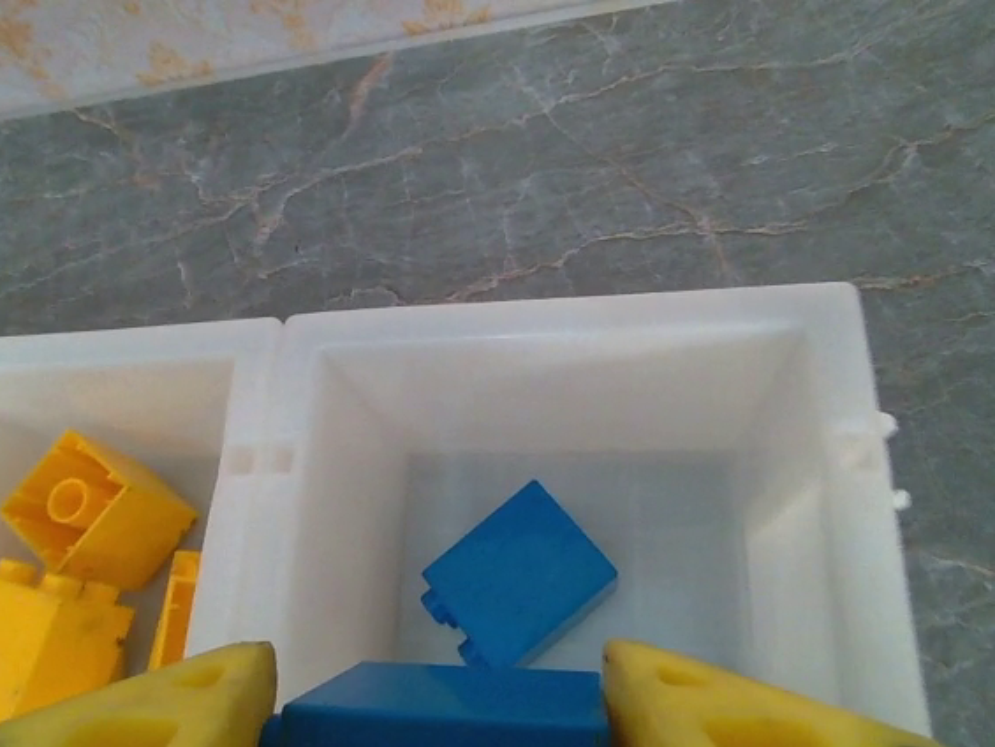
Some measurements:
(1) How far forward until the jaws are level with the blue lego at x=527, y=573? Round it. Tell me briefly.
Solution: Roughly 3 inches.
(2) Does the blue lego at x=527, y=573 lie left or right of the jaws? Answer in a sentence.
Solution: For the blue lego at x=527, y=573, it's right.
